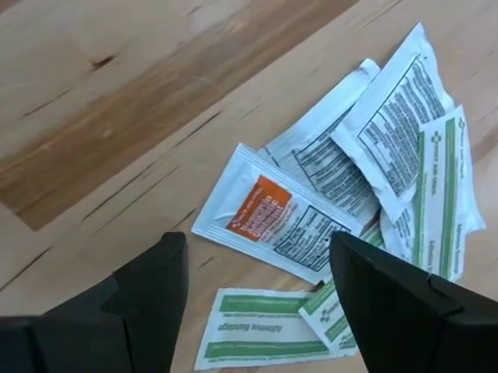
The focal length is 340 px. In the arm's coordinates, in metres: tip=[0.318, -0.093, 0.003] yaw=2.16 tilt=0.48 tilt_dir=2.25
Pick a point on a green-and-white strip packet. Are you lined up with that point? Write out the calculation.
Green-and-white strip packet: pixel (257, 335)
Where the gripper would land: (263, 246)
Offset right in the image ≈ 0.000 m
Offset up in the image ≈ -0.037 m
Image right, in the arm's axes = (cos(yaw), sin(yaw)) = (cos(2.16), sin(2.16)) = (-0.556, 0.831)
Image up, in the arm's axes = (-sin(yaw), cos(yaw)) = (-0.831, -0.556)
Move = offset right × image right + offset up × image up = 0.000 × (-0.556, 0.831) + (-0.037) × (-0.831, -0.556) = (0.031, 0.021) m
New position = tip + move = (0.318, -0.093) + (0.031, 0.021) = (0.349, -0.072) m
Length of the move = √(0.031² + 0.021²) = 0.037 m
Lined up (within 0.02 m)? 0.037 ≥ 0.02, so no
